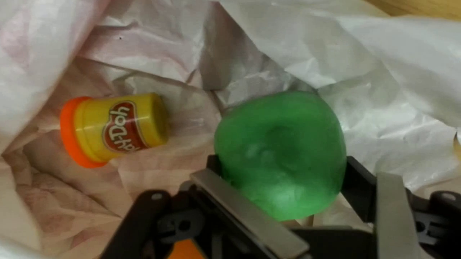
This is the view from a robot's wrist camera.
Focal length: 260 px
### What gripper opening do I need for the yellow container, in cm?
4.1

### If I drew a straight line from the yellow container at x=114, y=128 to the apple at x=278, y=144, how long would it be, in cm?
10.6

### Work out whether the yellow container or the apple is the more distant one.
yellow container

